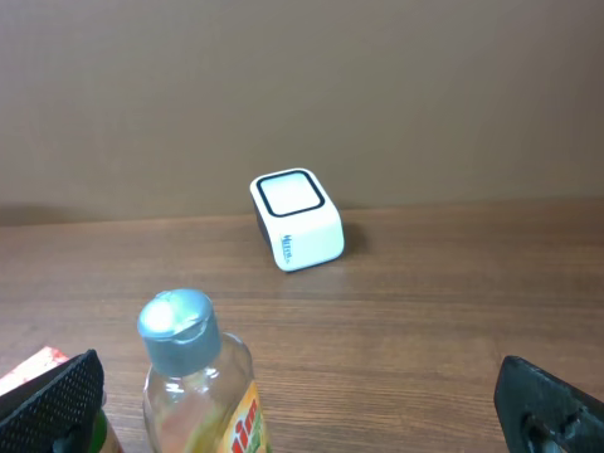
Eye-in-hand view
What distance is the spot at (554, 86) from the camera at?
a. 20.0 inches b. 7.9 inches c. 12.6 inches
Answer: a.
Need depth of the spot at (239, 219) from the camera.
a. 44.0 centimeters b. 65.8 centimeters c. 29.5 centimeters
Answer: b.
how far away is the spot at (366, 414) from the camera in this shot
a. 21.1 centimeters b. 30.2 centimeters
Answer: b.
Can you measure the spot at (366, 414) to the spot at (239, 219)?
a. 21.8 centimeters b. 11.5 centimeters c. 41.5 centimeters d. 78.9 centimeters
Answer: c.
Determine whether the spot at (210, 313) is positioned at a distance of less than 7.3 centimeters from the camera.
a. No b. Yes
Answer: a.
